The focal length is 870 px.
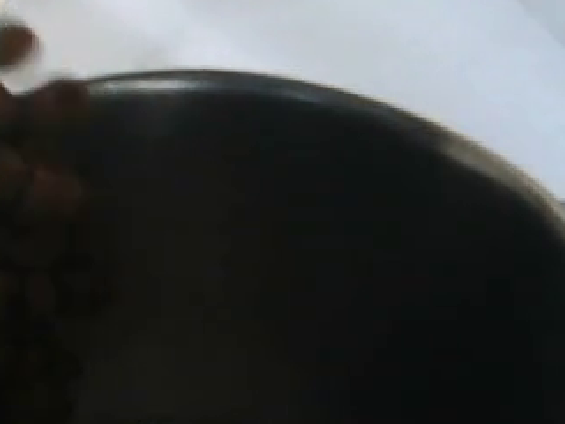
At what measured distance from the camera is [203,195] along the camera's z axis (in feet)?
0.417

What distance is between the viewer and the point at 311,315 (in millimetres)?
136

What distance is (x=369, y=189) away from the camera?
0.406 feet

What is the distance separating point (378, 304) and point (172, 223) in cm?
3.2

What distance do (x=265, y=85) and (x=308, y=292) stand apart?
0.033 metres

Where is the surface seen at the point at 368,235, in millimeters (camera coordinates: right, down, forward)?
(12, 3, 126)

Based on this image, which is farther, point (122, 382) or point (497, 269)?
point (122, 382)

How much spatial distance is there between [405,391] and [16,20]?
551mm

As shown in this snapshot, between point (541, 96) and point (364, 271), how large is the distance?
497 mm

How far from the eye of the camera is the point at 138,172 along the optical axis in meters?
0.123

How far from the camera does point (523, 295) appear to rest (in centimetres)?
11.0

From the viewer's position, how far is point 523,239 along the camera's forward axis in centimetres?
11.1

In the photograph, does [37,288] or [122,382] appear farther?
[122,382]

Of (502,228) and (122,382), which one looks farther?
(122,382)

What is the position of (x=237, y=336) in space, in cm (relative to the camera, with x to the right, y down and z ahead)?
(-0.7, 2.0, 14.2)

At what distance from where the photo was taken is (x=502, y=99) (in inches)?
23.42

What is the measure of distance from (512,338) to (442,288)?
13 mm

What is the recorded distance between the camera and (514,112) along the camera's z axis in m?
0.594

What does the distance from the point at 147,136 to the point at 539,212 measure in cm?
5.2

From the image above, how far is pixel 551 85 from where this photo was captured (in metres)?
0.594

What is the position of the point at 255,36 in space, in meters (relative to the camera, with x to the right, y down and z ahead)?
(-0.019, -0.121, 0.604)
